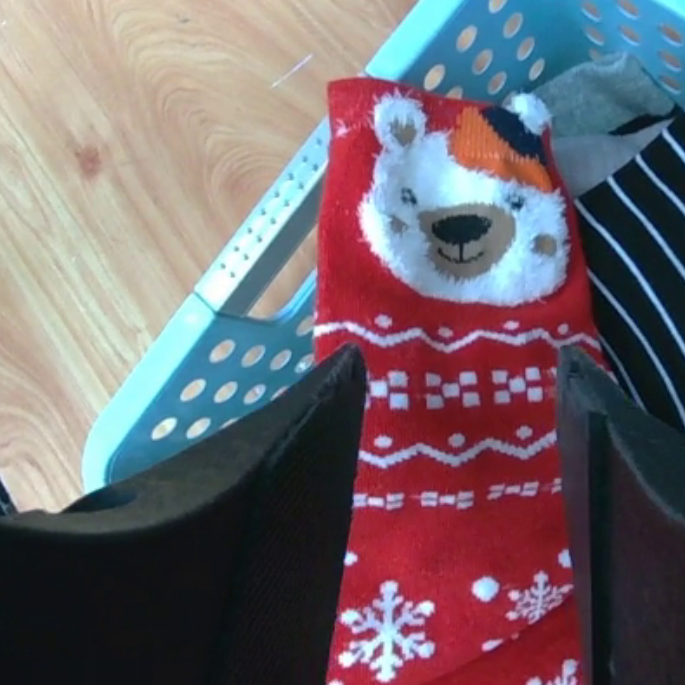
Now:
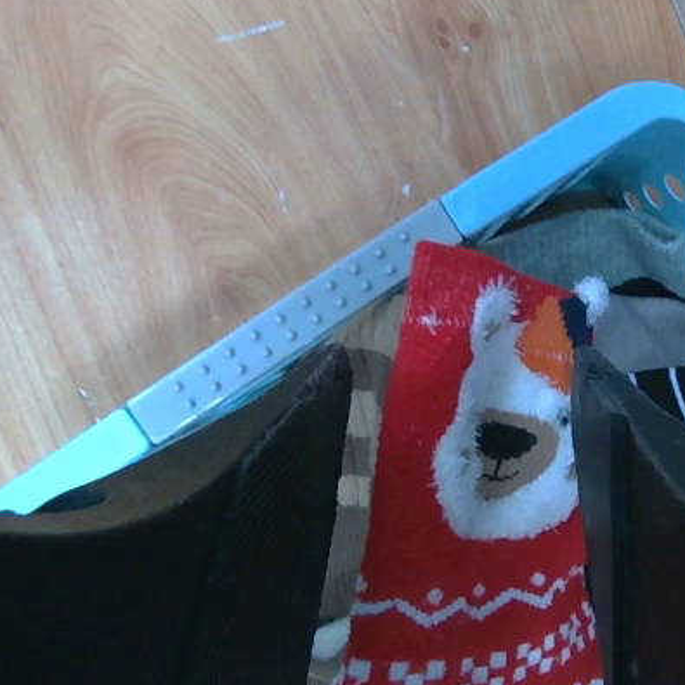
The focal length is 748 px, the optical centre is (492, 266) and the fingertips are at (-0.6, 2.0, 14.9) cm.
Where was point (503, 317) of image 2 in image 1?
[411, 120]
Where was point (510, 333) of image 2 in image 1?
[437, 141]
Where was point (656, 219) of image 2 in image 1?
[603, 53]
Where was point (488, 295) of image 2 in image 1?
[384, 103]
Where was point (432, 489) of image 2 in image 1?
[365, 244]
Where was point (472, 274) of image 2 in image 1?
[368, 92]
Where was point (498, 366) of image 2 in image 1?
[435, 170]
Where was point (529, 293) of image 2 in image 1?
[443, 106]
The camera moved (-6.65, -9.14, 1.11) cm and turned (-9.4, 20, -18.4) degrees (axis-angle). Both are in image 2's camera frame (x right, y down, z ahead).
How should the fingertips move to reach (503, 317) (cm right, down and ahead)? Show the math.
In image 1: (411, 120)
Lens distortion: small
Corrected for the turn = (411, 120) rotated by (9.4, -20, 18.4) degrees = (199, -100)
Disparity in y = -100 - 317 = -417 px
Pixels from centre = -100 - 266 = -366 px
Depth = (focal length · move down - pixels from centre · move ahead) / disparity = (748 · (-9.14) - (-366) · 1.11) / (-417) = (-6836.72 - (-406.26)) / (-417) = -6430.46 / (-417) = 15.4 cm
Right of the camera = (x - centre x) · depth / focal length = (503 - 492) · 15.4 / 748 = 0.2 cm
Down from the camera = (y - centre y) · depth / focal length = (317 - 266) · 15.4 / 748 = 1.1 cm
Offset = (right, down, depth) - fingertips = (0.2, 1.1, 15.4) - (-0.6, 2.0, 14.9) = (0.8, -0.9, 0.5) cm
Is that point where the fingertips would close? maybe
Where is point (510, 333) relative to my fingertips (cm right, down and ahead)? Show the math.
In image 1: (437, 141)
Lens distortion: small
Corrected for the turn = (437, 141) rotated by (9.4, -20, 18.4) degrees = (223, -63)
Disparity in y = -63 - 333 = -396 px
Pixels from centre = -63 - 266 = -329 px
Depth = (focal length · move down - pixels from centre · move ahead) / disparity = (748 · (-9.14) - (-329) · 1.11) / (-396) = (-6836.72 - (-365.19)) / (-396) = -6471.53 / (-396) = 16.3 cm
Right of the camera = (x - centre x) · depth / focal length = (510 - 492) · 16.3 / 748 = 0.4 cm
Down from the camera = (y - centre y) · depth / focal length = (333 - 266) · 16.3 / 748 = 1.5 cm
Offset = (right, down, depth) - fingertips = (0.4, 1.5, 16.3) - (-0.6, 2.0, 14.9) = (1.0, -0.5, 1.4) cm
Is that point where the fingertips would close? maybe
